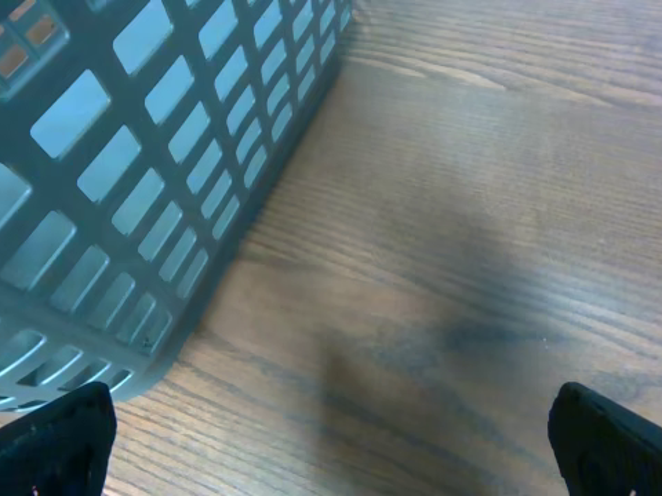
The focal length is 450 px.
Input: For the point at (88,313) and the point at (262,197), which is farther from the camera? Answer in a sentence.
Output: Seen from the camera, of the point at (88,313) and the point at (262,197) the further one is the point at (262,197).
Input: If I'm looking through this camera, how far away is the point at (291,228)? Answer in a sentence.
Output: The distance between the lens and the point at (291,228) is 29.4 centimeters.
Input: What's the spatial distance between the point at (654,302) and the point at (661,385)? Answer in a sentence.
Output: The distance of the point at (654,302) from the point at (661,385) is about 4.6 centimeters.
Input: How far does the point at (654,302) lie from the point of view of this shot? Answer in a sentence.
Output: The point at (654,302) appears at a camera distance of 24.4 centimeters.
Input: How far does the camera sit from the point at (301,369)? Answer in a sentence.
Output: By my estimate, the point at (301,369) is 24.9 centimeters from the camera.
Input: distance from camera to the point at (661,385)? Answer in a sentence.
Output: The estimated depth of the point at (661,385) from the camera is 22.4 centimeters.
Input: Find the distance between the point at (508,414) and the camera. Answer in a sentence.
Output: Measured from the camera, the point at (508,414) is 22.6 centimeters away.
